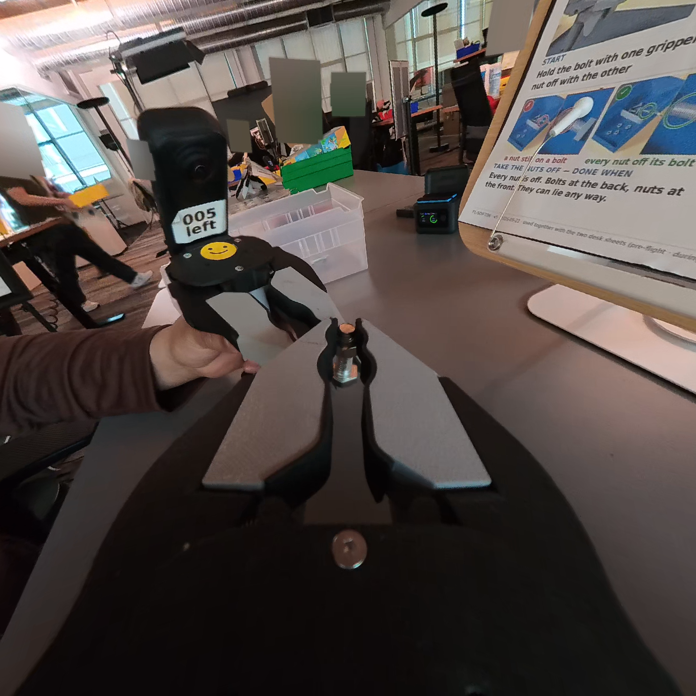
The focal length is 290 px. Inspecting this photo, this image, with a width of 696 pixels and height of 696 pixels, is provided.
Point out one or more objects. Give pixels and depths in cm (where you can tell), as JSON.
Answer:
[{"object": "nut", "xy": [344, 356], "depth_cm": 13.7}, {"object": "clear plastic box", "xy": [316, 233]}]

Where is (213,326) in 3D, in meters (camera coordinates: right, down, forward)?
(-0.080, -0.013, 0.174)

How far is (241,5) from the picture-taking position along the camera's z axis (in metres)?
4.659

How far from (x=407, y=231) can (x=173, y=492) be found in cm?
56.9

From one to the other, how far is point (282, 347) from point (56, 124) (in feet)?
25.843

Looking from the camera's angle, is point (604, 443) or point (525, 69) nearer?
point (604, 443)

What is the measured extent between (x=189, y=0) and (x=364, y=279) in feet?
21.397

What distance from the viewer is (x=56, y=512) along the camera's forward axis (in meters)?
1.043

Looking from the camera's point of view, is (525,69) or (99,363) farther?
(99,363)

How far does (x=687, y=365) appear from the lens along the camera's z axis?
0.669 feet

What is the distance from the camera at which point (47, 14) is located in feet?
12.275

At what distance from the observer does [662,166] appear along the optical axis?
0.154 meters

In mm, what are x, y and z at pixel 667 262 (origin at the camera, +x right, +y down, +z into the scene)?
(162, -44, 148)

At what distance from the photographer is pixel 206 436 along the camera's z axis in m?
0.075

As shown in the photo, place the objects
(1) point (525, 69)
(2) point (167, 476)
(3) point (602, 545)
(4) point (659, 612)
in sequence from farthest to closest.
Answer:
(1) point (525, 69) > (3) point (602, 545) > (4) point (659, 612) > (2) point (167, 476)

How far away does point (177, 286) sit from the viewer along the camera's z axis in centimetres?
19.6

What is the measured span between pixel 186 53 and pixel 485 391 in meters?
1.821

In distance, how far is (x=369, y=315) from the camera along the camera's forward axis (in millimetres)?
356
